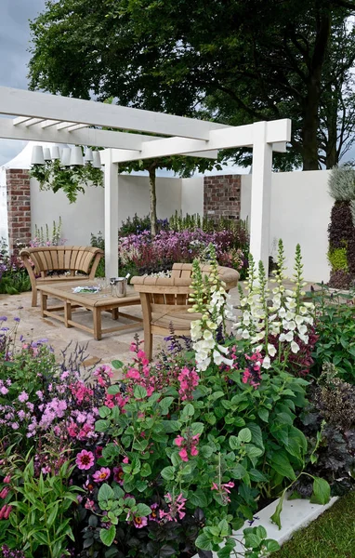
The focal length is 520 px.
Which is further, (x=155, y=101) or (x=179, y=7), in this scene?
(x=155, y=101)

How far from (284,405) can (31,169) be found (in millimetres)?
7088

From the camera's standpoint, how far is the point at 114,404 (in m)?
2.09

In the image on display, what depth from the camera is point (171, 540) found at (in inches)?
71.0

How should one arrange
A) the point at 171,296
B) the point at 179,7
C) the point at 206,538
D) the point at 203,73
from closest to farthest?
1. the point at 206,538
2. the point at 171,296
3. the point at 179,7
4. the point at 203,73

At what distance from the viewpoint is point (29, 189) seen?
9.13 metres

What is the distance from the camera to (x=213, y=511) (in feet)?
5.99

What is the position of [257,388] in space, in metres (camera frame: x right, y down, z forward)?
(0.34, 0.46, 2.16)

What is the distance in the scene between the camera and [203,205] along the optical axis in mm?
11211

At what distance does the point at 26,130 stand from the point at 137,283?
2.60m

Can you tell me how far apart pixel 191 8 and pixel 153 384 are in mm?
9619

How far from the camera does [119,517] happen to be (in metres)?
1.73

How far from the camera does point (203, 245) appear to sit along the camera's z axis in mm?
8969

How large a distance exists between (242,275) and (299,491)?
6.78 meters

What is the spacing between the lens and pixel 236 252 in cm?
910

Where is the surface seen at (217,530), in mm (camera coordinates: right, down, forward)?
(125, 778, 1598)

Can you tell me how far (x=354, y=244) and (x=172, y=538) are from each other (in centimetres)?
744

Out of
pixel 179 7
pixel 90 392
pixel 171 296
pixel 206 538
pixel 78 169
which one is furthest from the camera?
pixel 179 7

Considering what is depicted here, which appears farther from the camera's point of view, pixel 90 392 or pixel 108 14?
pixel 108 14

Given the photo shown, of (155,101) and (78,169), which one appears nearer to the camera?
(78,169)

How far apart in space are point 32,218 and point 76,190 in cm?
95

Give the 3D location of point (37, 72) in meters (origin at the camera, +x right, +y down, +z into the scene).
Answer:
(-3.44, -5.09, 12.70)

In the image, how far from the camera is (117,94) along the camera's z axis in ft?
44.0
